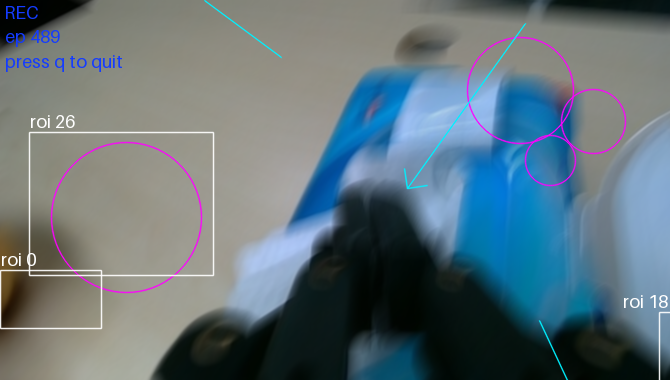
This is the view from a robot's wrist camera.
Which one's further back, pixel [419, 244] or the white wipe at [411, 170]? The white wipe at [411, 170].
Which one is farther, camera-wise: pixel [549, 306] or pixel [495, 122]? Pixel [495, 122].
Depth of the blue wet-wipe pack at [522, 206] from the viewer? 11.4 centimetres.
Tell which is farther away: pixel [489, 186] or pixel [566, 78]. Pixel [566, 78].
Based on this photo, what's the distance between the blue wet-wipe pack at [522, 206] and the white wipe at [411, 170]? 3.9 centimetres.
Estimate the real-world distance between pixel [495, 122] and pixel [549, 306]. 6.3 centimetres.
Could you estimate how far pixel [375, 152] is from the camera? 11.9 centimetres.
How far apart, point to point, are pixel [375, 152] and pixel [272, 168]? 14.3 centimetres.
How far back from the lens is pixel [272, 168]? 24.9 centimetres.
